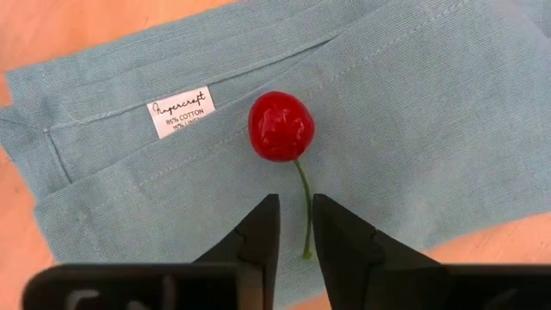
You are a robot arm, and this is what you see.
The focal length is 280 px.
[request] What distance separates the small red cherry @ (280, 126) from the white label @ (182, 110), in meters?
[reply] 0.042
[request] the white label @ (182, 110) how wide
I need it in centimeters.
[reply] 1.2
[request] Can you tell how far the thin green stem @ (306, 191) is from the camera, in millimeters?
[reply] 115
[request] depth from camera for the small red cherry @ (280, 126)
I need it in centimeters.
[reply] 9.8
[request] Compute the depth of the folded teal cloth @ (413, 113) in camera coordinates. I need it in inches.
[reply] 4.3
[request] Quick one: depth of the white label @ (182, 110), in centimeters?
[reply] 11.3
